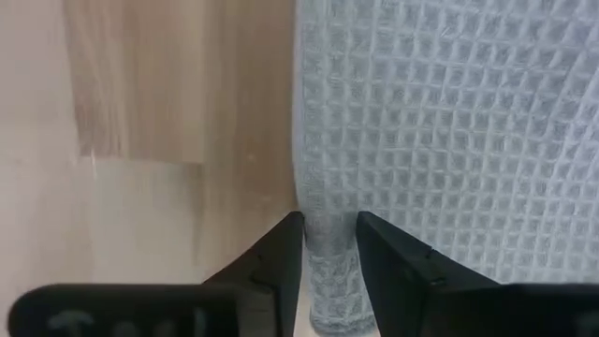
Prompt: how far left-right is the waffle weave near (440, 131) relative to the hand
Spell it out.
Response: right by four centimetres

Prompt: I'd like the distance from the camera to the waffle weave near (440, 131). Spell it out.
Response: eleven centimetres

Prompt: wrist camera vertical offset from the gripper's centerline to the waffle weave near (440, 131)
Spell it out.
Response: up by three centimetres

